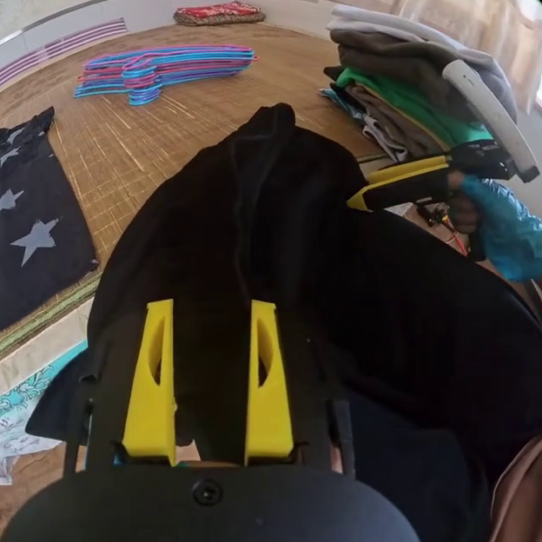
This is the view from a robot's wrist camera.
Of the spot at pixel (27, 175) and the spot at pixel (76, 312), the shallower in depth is the spot at pixel (76, 312).
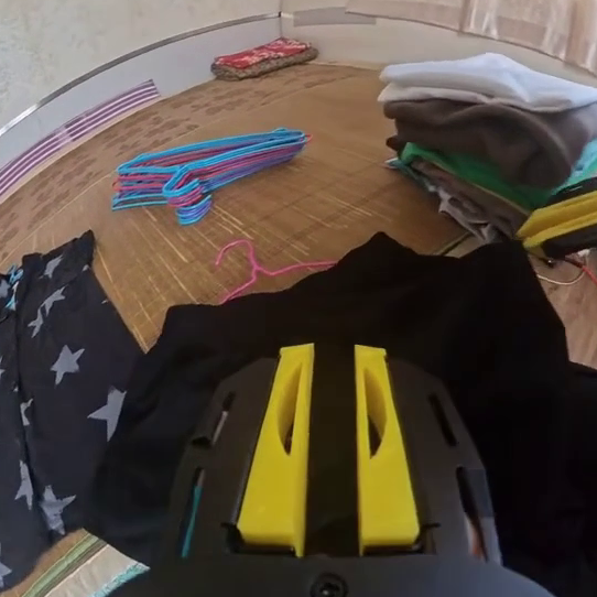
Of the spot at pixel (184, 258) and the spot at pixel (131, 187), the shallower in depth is the spot at pixel (184, 258).
